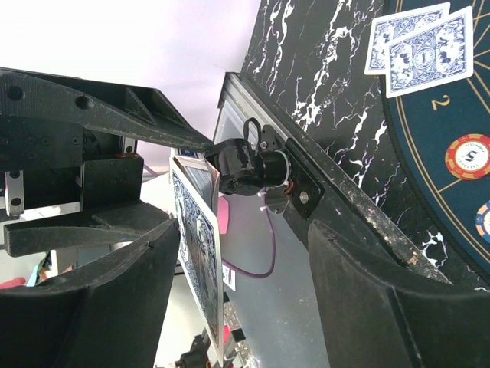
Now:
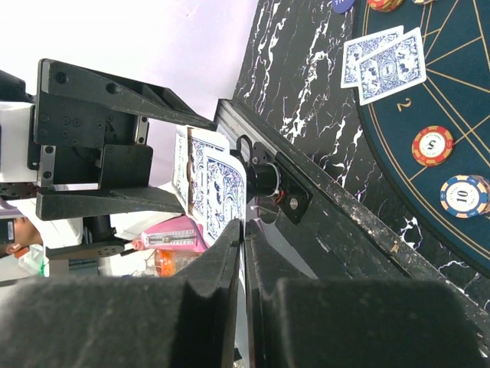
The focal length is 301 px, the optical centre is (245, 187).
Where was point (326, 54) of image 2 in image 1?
[349, 31]
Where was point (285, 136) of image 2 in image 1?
[297, 122]
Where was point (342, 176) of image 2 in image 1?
[359, 175]
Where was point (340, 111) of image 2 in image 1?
[362, 101]
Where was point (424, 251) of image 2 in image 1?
[448, 271]
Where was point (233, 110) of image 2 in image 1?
[241, 86]
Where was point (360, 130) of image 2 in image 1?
[384, 126]
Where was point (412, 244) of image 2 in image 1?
[434, 261]
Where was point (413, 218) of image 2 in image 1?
[439, 233]
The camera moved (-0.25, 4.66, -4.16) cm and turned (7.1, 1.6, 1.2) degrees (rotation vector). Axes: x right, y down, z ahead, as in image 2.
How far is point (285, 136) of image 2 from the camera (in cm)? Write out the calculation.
In image 1: (297, 122)
Lens distortion: small
Without the rotation = (297, 122) rotated by (-7.1, -1.6, -1.2) degrees = (287, 159)
Shift in y = 159 − 136 = 23 px
Pixels from centre = 159 − 187 = -28 px
Depth = (focal length × move down − pixels from centre × move ahead) ÷ shift = (301 × 4.66 − (-28) × (-4.16)) ÷ 23 = (1402.66 − 116.48) ÷ 23 = 1286.18 ÷ 23 = 55.9 cm
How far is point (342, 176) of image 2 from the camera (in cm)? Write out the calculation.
In image 1: (359, 175)
Lens distortion: small
Without the rotation = (359, 175) rotated by (-7.1, -1.6, -1.2) degrees = (350, 210)
Shift in y = 210 − 176 = 34 px
Pixels from centre = 210 − 187 = 23 px
Depth = (focal length × move down − pixels from centre × move ahead) ÷ shift = (301 × 4.66 − 23 × (-4.16)) ÷ 34 = (1402.66 − (-95.68)) ÷ 34 = 1498.34 ÷ 34 = 44.1 cm
